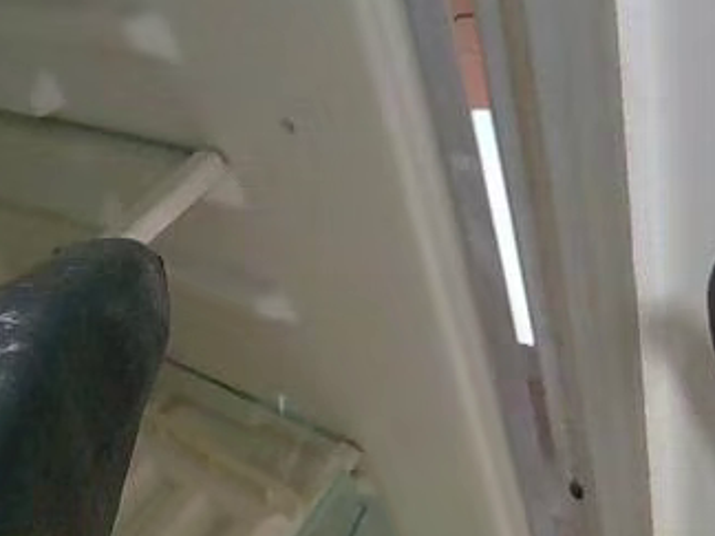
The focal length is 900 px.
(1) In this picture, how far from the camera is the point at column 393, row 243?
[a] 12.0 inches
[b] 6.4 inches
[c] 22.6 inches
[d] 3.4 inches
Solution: a
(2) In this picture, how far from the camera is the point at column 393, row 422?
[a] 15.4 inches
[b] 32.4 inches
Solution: a
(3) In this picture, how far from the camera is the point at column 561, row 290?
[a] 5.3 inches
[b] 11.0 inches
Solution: b
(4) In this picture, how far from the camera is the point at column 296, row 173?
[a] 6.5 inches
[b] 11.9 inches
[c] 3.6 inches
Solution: b
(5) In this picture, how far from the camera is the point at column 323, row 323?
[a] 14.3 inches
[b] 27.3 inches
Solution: a
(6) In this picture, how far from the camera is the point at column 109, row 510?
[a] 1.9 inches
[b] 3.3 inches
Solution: b
